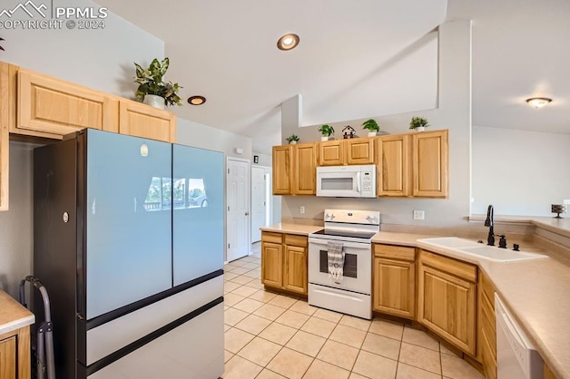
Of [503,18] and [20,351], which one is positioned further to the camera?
[503,18]

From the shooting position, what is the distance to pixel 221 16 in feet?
7.21

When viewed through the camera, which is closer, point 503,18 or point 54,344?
point 54,344

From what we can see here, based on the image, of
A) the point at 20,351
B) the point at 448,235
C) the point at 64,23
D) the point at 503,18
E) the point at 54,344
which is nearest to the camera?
the point at 20,351

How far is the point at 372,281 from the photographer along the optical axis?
9.06 ft

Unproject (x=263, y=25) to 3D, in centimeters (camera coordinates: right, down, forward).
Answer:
(-21, -159, 238)

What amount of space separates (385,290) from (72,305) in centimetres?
269

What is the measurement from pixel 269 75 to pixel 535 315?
10.6 feet

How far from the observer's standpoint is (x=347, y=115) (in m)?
4.60

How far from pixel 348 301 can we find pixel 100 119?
291 centimetres

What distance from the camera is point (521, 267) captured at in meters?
1.68

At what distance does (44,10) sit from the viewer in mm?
1545

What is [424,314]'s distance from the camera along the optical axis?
2458mm

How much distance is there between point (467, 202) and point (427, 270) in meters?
0.97

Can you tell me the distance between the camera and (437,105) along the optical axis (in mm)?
2885

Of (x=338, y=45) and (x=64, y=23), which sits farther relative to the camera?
(x=338, y=45)

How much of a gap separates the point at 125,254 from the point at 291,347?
1762mm

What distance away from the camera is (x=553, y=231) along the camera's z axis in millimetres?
1994

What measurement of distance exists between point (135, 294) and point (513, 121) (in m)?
6.19

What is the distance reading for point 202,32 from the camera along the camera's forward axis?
7.63ft

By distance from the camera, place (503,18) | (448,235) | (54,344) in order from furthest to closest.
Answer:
(448,235) → (503,18) → (54,344)

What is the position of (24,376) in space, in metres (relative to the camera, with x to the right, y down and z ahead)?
(-1.19, 0.86, 1.11)

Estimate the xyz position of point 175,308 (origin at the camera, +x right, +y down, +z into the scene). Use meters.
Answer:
(-0.71, 0.77, 1.57)
